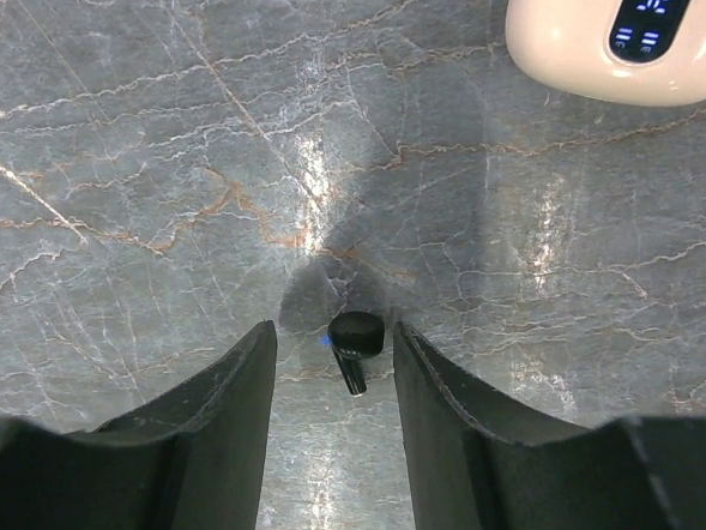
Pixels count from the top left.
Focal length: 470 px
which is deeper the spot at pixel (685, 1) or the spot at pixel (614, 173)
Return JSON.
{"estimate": "spot at pixel (614, 173)"}
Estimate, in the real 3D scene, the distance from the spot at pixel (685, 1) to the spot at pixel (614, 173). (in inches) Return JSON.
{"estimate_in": 1.7}
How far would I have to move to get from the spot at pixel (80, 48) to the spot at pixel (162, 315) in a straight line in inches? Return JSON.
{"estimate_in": 3.6}
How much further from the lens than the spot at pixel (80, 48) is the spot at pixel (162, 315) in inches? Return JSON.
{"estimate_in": 1.0}
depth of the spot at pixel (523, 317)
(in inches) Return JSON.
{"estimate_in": 5.7}
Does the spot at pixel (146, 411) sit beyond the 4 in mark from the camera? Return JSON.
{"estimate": false}
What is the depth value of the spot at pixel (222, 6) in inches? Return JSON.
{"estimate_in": 5.2}
